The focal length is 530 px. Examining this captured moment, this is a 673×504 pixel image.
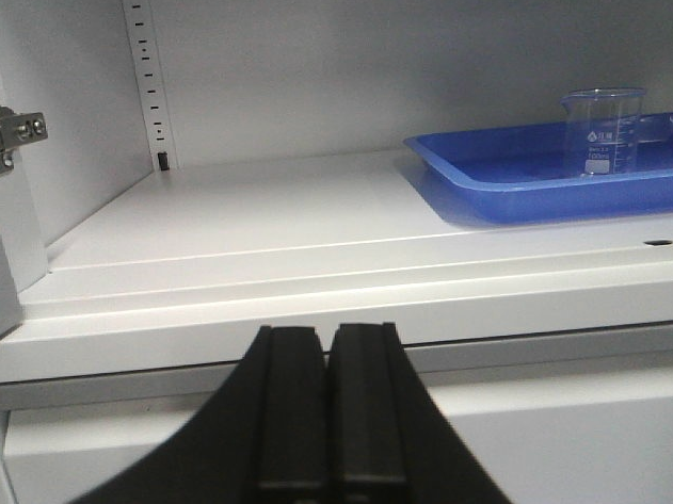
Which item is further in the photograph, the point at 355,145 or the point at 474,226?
the point at 355,145

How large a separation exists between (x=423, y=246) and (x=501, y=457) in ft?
0.418

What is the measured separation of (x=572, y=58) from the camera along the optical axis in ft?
2.195

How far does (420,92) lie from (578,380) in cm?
45.9

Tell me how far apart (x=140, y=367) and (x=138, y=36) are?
1.599 feet

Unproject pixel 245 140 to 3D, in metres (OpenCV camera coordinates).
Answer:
(-0.117, -0.144, 0.671)

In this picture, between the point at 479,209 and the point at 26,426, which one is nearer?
the point at 26,426

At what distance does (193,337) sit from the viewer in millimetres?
274

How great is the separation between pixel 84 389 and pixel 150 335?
0.050 m

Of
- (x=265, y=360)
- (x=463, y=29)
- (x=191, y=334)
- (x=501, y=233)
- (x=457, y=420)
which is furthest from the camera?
(x=463, y=29)

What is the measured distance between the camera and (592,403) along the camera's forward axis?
29.8cm

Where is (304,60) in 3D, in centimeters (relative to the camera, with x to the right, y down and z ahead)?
(-4.0, -23.9, 64.5)

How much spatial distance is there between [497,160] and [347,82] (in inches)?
8.68

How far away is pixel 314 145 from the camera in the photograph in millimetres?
679

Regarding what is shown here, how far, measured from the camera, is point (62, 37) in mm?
443

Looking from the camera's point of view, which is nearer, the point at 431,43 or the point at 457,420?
the point at 457,420

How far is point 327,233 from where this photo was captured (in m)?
0.374

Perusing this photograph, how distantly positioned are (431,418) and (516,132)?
0.537 m

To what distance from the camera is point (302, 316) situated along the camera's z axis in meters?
0.273

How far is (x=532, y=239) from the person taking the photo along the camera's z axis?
0.330 m

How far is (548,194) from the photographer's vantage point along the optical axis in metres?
0.335

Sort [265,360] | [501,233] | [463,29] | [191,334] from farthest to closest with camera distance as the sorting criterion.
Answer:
[463,29] → [501,233] → [191,334] → [265,360]

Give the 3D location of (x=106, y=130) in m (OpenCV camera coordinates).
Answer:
(-0.232, -0.123, 0.524)
